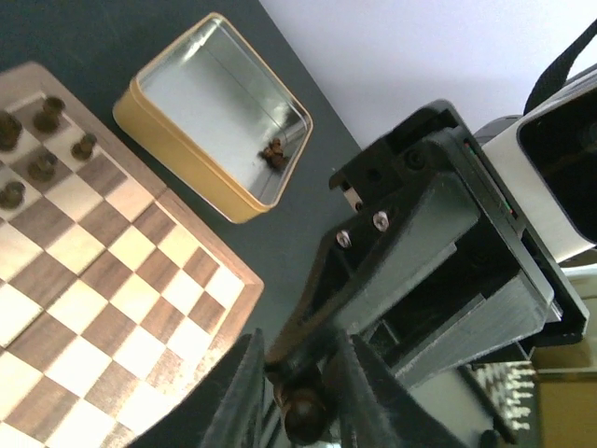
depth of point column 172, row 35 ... 441 millimetres.
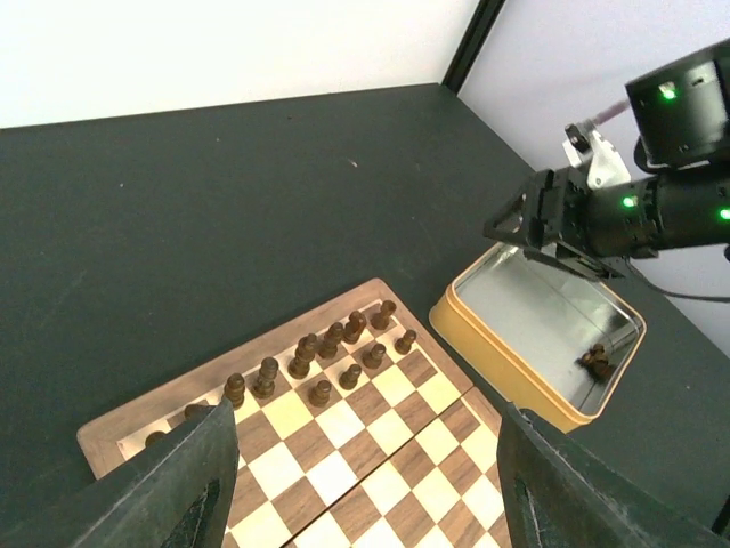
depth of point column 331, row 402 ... 367 millimetres.
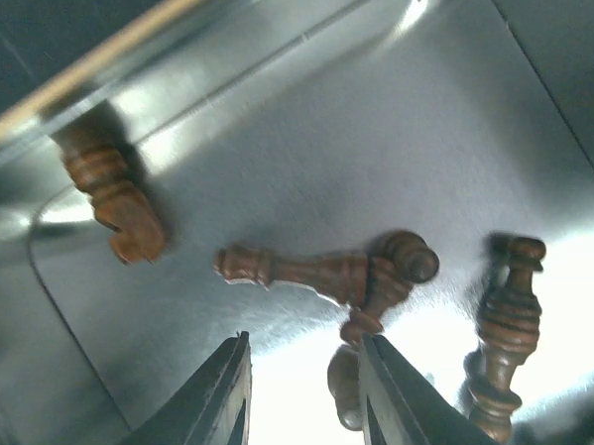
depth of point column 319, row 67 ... 129 millimetres.
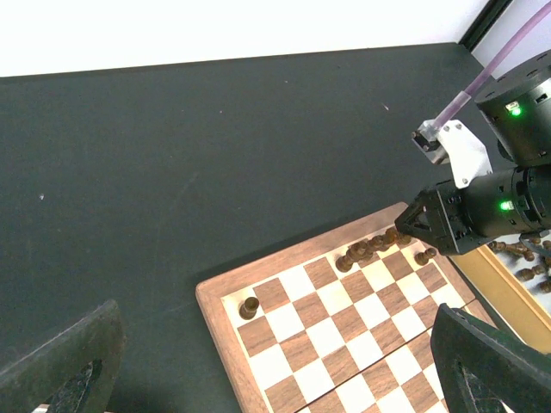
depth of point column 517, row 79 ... 224 millimetres.
